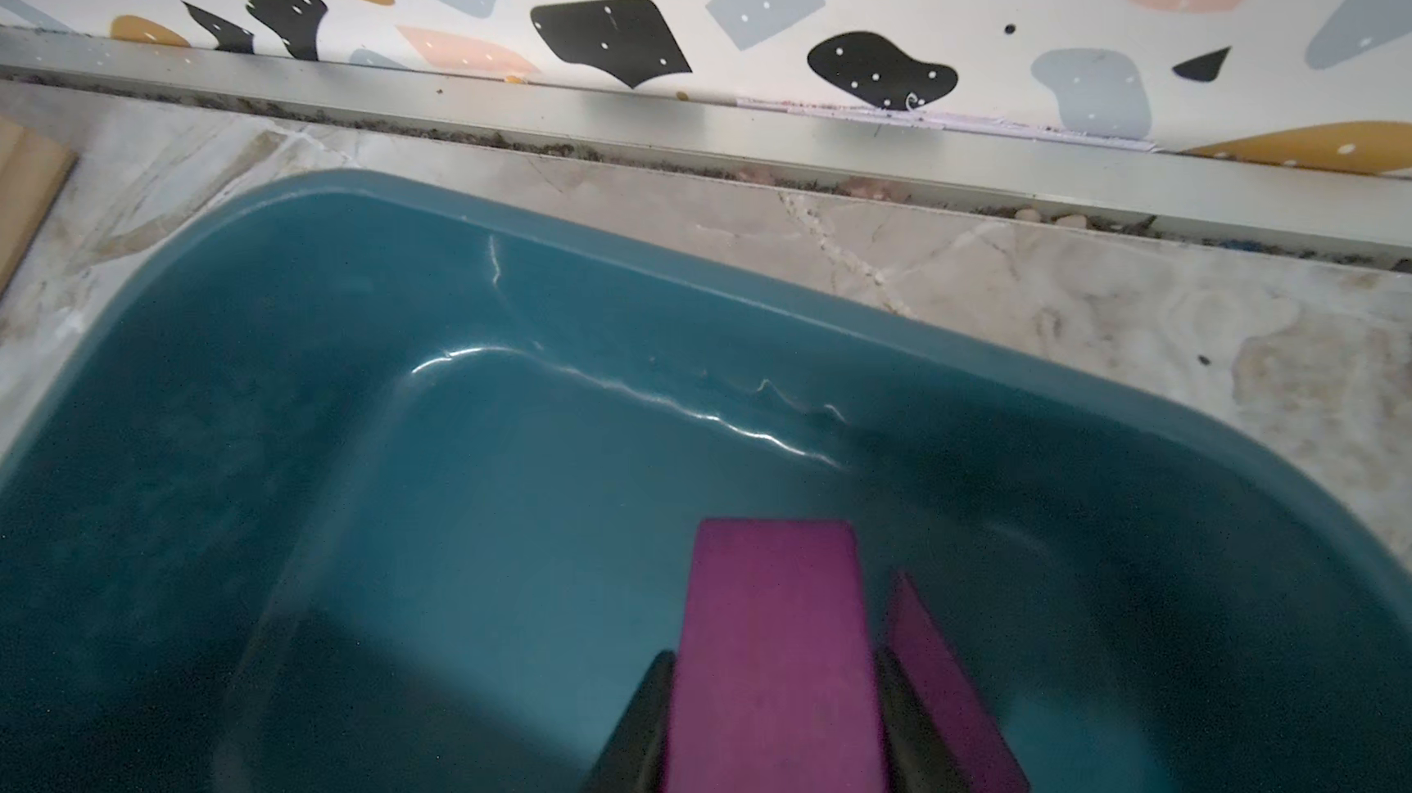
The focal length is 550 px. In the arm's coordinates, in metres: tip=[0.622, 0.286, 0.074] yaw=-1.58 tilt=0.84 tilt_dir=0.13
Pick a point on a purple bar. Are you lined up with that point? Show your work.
Purple bar: at (766, 685)
Going straight down, the gripper lands at: (778, 678)
Offset right in the picture ≈ 0.001 m
Offset up in the picture ≈ 0.002 m
Picture right, in the arm's axes = (cos(yaw), sin(yaw)) = (cos(-1.58), sin(-1.58)) = (-0.009, -1.000)
Picture up, in the arm's axes = (-sin(yaw), cos(yaw)) = (1.000, -0.009)
Move = offset right * picture right + offset up * picture up = 0.001 * (-0.009, -1.000) + 0.002 * (1.000, -0.009) = (0.002, -0.001) m
Goal = tip + move = (0.622, 0.286) + (0.002, -0.001) = (0.624, 0.285) m
Length of the move = sqrt(0.002^2 + (-0.001)^2) = 0.002 m
Lined up (within 0.02 m)? 0.002 < 0.02, so yes
